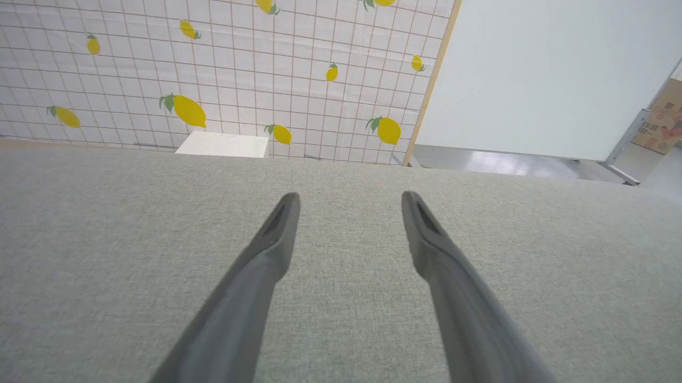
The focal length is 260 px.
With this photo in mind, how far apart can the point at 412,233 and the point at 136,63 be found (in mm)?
843

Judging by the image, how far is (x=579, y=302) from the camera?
0.612 feet

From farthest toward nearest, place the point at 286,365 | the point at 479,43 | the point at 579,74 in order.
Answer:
the point at 579,74
the point at 479,43
the point at 286,365

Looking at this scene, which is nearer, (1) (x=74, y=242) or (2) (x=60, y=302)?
(2) (x=60, y=302)

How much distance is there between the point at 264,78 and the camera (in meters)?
0.708

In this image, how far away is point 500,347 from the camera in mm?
52

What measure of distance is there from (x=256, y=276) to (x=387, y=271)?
134mm

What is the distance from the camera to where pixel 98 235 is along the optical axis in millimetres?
181

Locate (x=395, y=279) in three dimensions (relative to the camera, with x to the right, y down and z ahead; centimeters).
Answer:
(3.9, 6.8, 18.4)

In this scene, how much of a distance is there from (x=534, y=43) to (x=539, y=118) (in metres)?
0.330

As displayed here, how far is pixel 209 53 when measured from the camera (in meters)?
0.655

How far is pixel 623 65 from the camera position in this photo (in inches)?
38.73

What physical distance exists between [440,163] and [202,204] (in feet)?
3.444

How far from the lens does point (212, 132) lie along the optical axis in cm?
78.0

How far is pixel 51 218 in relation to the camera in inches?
7.40

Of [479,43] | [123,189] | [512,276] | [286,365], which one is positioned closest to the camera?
[286,365]

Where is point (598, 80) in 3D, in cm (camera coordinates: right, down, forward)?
(105.6, -41.9, 101.2)

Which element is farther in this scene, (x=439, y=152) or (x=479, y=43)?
(x=439, y=152)

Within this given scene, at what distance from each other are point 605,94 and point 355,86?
3.697ft

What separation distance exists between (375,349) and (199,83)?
0.772m

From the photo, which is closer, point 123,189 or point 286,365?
point 286,365

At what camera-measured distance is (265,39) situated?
2.141ft

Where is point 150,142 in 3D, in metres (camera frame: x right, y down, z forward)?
(-0.579, -0.122, 0.779)
